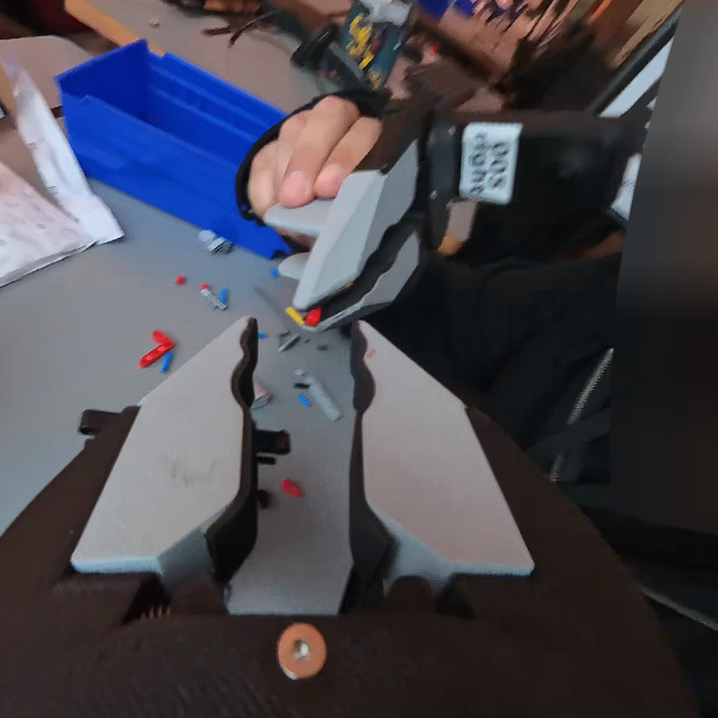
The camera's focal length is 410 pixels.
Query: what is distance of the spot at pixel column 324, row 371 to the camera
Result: Around 18.6 inches
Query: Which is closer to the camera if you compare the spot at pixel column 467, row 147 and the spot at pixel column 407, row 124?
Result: The spot at pixel column 407, row 124
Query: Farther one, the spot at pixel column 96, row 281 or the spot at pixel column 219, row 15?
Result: The spot at pixel column 219, row 15
